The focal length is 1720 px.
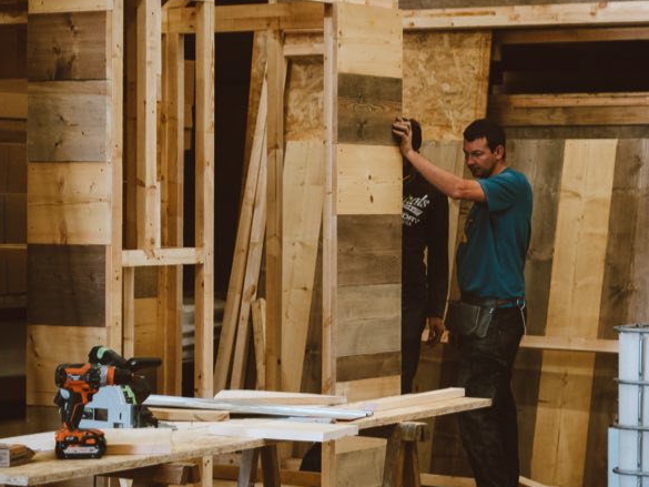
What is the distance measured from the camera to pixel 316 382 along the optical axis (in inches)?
420

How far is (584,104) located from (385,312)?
2775 mm

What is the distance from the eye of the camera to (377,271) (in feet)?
30.2

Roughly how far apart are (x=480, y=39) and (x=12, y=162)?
132 inches

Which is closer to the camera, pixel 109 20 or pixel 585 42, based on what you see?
pixel 109 20

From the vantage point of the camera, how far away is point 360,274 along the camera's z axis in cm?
909

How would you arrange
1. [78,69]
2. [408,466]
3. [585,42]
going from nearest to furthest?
[408,466], [78,69], [585,42]

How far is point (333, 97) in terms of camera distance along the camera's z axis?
888 cm

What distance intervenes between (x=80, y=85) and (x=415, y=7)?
4.37m

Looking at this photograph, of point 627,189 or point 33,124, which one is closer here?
point 33,124

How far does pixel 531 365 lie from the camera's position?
35.4ft

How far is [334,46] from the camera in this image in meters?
8.87

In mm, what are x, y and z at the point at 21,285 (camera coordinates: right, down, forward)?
(-2143, 296, 12501)

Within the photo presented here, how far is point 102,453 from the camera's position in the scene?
566 centimetres

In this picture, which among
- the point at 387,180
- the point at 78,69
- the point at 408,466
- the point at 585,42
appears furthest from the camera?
the point at 585,42

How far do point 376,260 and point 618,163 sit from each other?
2.31 m

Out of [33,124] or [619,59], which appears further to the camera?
[619,59]

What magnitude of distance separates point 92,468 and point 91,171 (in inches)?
100

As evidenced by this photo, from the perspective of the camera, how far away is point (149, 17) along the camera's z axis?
789 centimetres

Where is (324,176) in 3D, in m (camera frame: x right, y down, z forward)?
(0.00, -0.40, 10.35)

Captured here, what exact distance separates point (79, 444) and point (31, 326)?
249 cm

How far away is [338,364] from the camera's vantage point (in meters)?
8.96

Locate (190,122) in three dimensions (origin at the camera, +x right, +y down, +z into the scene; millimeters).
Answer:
(-1066, -967, 13868)
